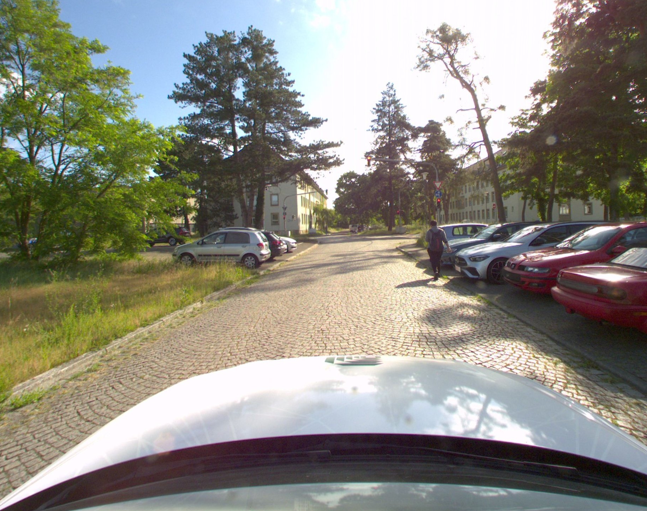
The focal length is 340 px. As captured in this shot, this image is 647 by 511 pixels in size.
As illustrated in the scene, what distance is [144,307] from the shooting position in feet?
22.6

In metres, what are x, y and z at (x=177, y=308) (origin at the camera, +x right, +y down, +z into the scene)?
(-2.82, 1.00, 7.06)

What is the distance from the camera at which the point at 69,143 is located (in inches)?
476

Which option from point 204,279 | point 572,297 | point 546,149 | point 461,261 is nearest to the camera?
point 572,297

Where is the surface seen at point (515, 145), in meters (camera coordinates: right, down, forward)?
(8.22, -4.62, 13.75)

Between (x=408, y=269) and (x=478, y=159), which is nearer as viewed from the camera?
(x=408, y=269)

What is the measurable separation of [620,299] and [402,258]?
11483 mm

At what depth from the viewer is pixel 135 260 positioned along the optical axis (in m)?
13.1

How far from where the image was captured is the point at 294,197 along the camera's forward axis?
6228cm

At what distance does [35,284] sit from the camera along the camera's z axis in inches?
393

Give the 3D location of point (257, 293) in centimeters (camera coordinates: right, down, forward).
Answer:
(-154, 88, 840)

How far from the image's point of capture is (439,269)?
398 inches

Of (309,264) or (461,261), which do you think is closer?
(461,261)

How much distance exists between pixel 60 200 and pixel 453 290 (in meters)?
11.3

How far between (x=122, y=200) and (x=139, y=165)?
1.78 metres

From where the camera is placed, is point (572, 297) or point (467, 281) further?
point (467, 281)

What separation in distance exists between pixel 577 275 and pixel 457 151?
101 feet

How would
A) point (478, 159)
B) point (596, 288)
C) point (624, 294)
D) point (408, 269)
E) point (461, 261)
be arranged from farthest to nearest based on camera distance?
point (478, 159)
point (408, 269)
point (461, 261)
point (596, 288)
point (624, 294)

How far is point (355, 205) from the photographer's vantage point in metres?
67.3

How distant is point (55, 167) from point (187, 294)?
10.2 m

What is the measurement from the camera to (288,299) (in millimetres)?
7404

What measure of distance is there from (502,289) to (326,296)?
13.2ft

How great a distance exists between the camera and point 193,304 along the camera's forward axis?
7437 mm
